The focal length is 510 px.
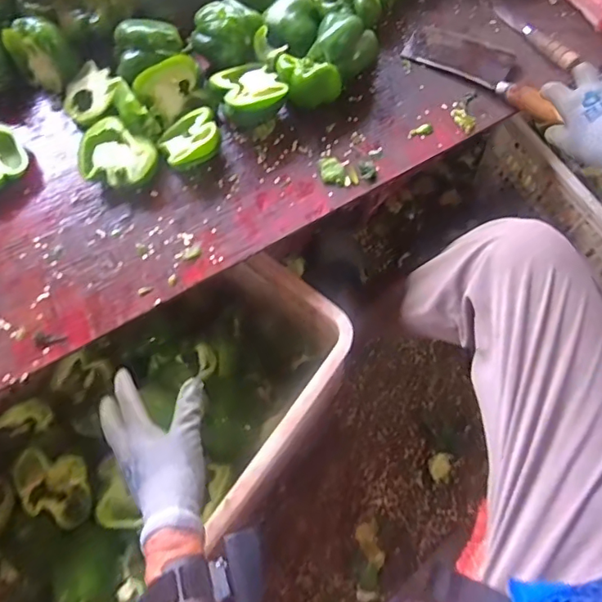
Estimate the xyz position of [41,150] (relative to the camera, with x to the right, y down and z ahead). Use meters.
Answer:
(-0.331, -0.197, 0.655)

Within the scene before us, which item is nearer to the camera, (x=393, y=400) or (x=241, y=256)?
(x=241, y=256)

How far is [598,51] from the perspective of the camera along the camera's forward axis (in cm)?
66.1

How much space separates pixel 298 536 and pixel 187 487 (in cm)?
42.4

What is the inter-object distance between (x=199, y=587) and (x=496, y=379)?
316mm

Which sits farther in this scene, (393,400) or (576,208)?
(393,400)

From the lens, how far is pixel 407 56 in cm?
68.4

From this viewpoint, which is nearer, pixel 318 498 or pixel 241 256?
pixel 241 256

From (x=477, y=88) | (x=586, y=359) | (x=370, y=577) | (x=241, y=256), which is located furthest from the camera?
(x=370, y=577)

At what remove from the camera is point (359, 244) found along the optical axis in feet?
3.18

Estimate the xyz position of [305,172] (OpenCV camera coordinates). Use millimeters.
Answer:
(8, -165, 622)

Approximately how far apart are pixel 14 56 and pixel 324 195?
46.7cm

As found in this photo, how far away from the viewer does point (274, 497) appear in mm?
848

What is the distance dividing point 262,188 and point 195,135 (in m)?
0.10

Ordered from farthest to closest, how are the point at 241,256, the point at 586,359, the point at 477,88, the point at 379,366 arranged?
the point at 379,366 → the point at 477,88 → the point at 241,256 → the point at 586,359

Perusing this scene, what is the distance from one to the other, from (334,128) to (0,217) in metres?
0.42

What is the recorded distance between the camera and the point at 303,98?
61.8cm

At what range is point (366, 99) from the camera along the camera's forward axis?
2.176ft

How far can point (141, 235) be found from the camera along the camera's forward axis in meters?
0.60

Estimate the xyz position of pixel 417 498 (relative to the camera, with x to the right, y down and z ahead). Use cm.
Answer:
(18.5, 29.1, 85.3)

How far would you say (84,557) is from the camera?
27.42 inches

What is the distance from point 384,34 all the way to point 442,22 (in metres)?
0.10

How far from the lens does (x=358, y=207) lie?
99.0 cm
